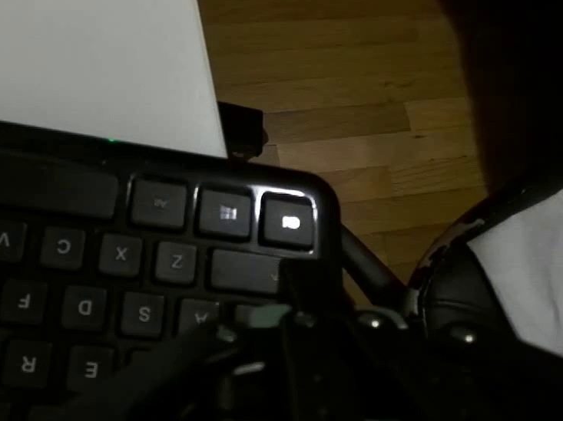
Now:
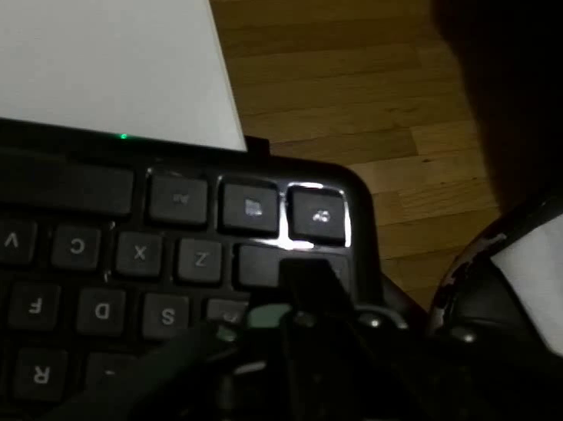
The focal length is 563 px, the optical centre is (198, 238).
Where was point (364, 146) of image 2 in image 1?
[357, 120]
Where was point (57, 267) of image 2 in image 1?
[45, 265]
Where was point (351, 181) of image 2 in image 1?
[322, 189]
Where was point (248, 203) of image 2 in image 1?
[223, 209]
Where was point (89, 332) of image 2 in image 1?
[72, 326]
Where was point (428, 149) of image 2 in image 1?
[420, 125]
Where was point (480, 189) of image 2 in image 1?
[469, 167]
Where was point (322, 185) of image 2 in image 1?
[294, 192]
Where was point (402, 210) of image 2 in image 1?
[390, 185]
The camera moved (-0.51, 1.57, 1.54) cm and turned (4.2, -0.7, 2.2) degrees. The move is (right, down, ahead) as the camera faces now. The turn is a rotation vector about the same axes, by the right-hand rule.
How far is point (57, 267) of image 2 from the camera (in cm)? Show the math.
Match in image 1: (45, 265)
Lens distortion: small
With the camera's turn undone = (45, 265) rotated by (-4.2, 0.7, -2.2) degrees = (53, 312)
Disparity in y = 312 - 267 = 45 px
Pixels from centre = 312 - 238 = 74 px
Depth = (focal length * move down - pixels from centre * move ahead) / disparity = (563 * 1.57 - 74 * 1.54) / 45 = (883.91 - 113.96) / 45 = 769.95 / 45 = 17.1 cm
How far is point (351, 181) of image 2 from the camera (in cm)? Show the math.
Match in image 1: (322, 189)
Lens distortion: small
With the camera's turn undone = (322, 189) rotated by (-4.2, 0.7, -2.2) degrees = (328, 225)
Disparity in y = 225 - 181 = 44 px
Pixels from centre = 225 - 238 = -13 px
Depth = (focal length * move down - pixels from centre * move ahead) / disparity = (563 * 1.57 - (-13) * 1.54) / 44 = (883.91 - (-20.02)) / 44 = 903.93 / 44 = 20.5 cm
